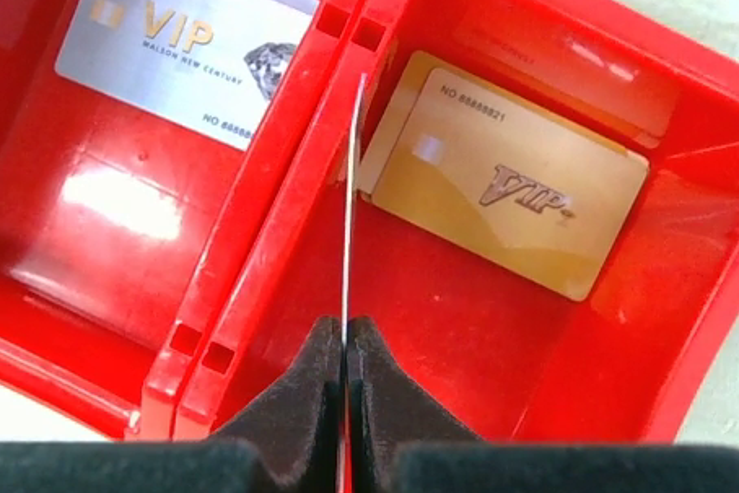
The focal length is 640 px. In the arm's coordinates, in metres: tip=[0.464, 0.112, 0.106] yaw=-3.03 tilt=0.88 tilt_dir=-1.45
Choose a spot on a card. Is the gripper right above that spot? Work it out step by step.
Card: pixel (485, 170)
Where the gripper would land: (351, 301)
Offset right in the image ≈ 0.048 m
Offset up in the image ≈ 0.046 m
Image right, in the arm's axes = (cos(yaw), sin(yaw)) = (cos(-3.03), sin(-3.03)) = (-0.994, -0.111)
Image up, in the arm's axes = (-sin(yaw), cos(yaw)) = (0.111, -0.994)
Move = offset right × image right + offset up × image up = 0.048 × (-0.994, -0.111) + 0.046 × (0.111, -0.994) = (-0.043, -0.051) m
Goal = tip + move = (0.464, 0.112) + (-0.043, -0.051) = (0.421, 0.061) m
Length of the move = √((-0.043)² + (-0.051)²) = 0.067 m
Lined up (within 0.02 m)? 0.067 ≥ 0.02, so no
